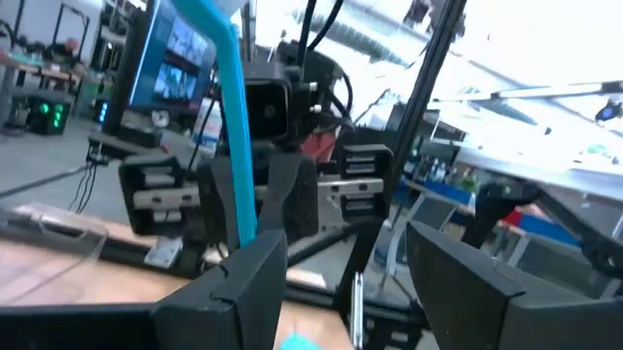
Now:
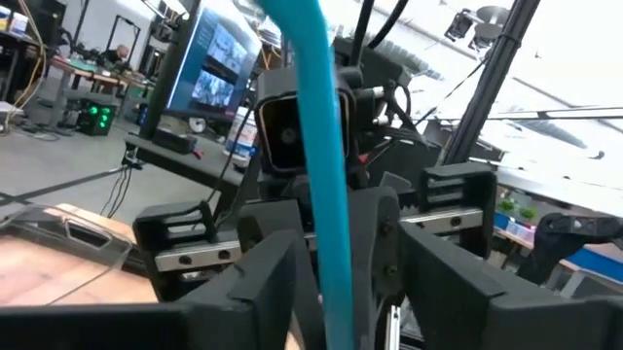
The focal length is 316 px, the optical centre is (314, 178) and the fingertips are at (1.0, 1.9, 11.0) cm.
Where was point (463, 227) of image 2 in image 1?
[369, 192]
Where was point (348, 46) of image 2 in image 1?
[295, 49]
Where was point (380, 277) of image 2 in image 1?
[302, 222]
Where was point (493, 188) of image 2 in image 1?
[390, 161]
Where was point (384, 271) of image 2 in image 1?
[304, 217]
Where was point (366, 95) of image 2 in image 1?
[303, 88]
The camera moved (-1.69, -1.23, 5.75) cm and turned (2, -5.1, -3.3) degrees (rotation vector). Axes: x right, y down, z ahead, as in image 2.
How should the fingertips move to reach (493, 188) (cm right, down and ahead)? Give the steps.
Same point in image 1: (390, 161)
Lens distortion: small
With the camera's turn undone = (390, 161) rotated by (-2, 5.1, 3.3) degrees = (421, 177)
Shift in x = 421 - 493 = -72 px
Pixels from centre = 421 - 314 = 107 px
Depth = (focal length * move right - pixels from centre * move ahead) / shift = (316 * (-1.69) - 107 * 5.75) / (-72) = (-534.04 - 615.25) / (-72) = -1149.29 / (-72) = 16.0 cm
Right of the camera = (x - centre x) * depth / focal length = (493 - 314) * 16.0 / 316 = 9.1 cm
Down from the camera = (y - centre y) * depth / focal length = (188 - 178) * 16.0 / 316 = 0.5 cm
Offset = (right, down, depth) - fingertips = (9.1, 0.5, 16.0) - (1.0, 1.9, 11.0) = (8.1, -1.4, 5.0) cm
If I closed now, would that point be between the fingertips? no
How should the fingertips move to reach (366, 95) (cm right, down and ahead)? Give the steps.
Same point in image 1: (303, 88)
Lens distortion: small
With the camera's turn undone = (303, 88) rotated by (-2, 5.1, 3.3) degrees = (336, 100)
Shift in x = 336 - 366 = -30 px
Pixels from centre = 336 - 314 = 22 px
Depth = (focal length * move right - pixels from centre * move ahead) / shift = (316 * (-1.69) - 22 * 5.75) / (-30) = (-534.04 - 126.5) / (-30) = -660.54 / (-30) = 22.0 cm
Right of the camera = (x - centre x) * depth / focal length = (366 - 314) * 22.0 / 316 = 3.6 cm
Down from the camera = (y - centre y) * depth / focal length = (95 - 178) * 22.0 / 316 = -5.8 cm
Offset = (right, down, depth) - fingertips = (3.6, -5.8, 22.0) - (1.0, 1.9, 11.0) = (2.6, -7.7, 11.0) cm
If I closed now, would that point be between the fingertips? no
